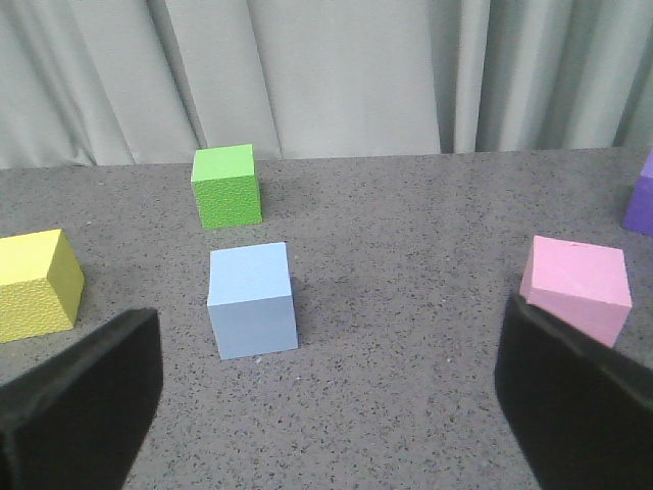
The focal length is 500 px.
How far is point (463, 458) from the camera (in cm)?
31.7
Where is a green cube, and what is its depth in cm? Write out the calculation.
Position in the image: (225, 183)
Opposite edges: (220, 148), (230, 226)
Span in the image = √((230 − 220)² + (226 − 148)²) = 79 px
True span ≈ 8.2 cm
Distance = focal length × true span ÷ span in the image = 500 × 8.2 ÷ 79 = 51.9 cm
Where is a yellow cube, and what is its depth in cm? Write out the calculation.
Position in the image: (42, 278)
Opposite edges: (41, 232), (41, 334)
Span in the image = 334 − 232 = 102 px
True span ≈ 8.4 cm
Distance = focal length × true span ÷ span in the image = 500 × 8.4 ÷ 102 = 41.2 cm
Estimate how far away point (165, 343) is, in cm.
40.3
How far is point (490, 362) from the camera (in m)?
0.37
